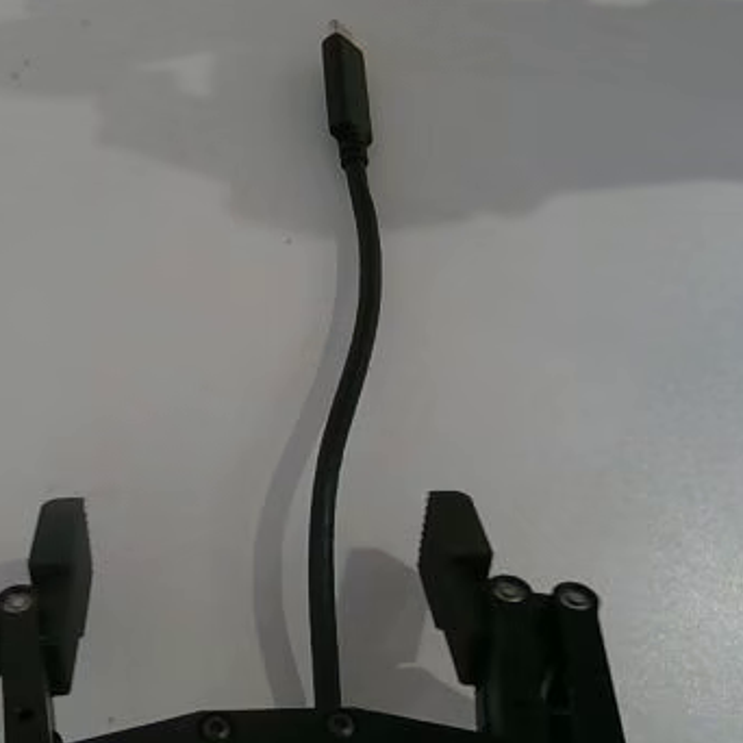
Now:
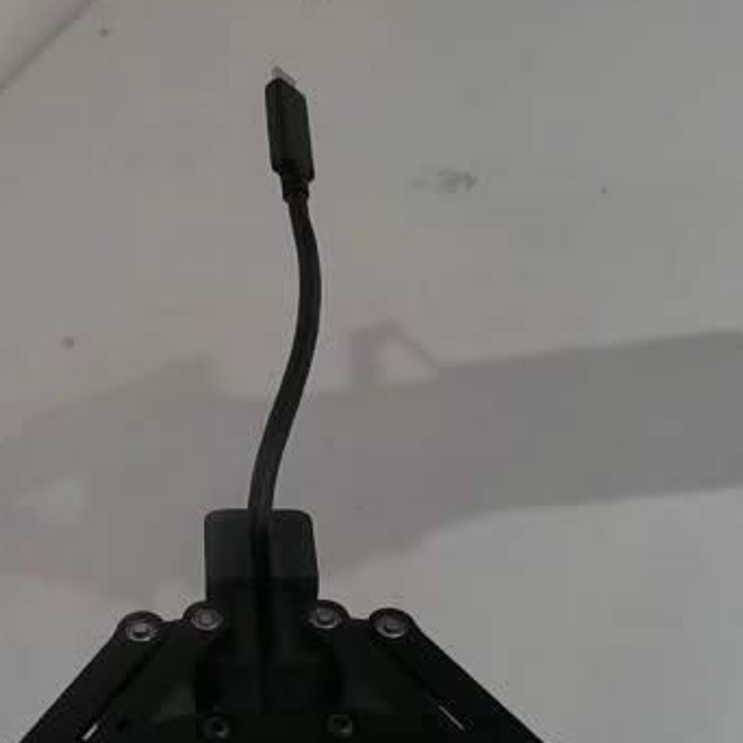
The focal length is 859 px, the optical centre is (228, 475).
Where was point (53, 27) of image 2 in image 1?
out of view
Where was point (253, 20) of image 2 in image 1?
out of view
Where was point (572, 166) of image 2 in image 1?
out of view
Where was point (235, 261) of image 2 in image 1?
out of view
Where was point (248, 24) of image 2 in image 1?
out of view
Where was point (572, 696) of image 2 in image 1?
[563, 508]
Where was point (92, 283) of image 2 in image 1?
out of view
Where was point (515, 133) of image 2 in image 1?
out of view
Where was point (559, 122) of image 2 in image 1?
out of view
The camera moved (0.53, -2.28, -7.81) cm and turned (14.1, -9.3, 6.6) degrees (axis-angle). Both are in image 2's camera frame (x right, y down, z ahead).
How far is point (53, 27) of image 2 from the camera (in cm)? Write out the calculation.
Match in image 1: out of view, so can't triangulate
Depth ≈ 65.7 cm
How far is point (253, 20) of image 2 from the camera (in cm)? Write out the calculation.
Match in image 1: out of view, so can't triangulate
Depth ≈ 58.5 cm
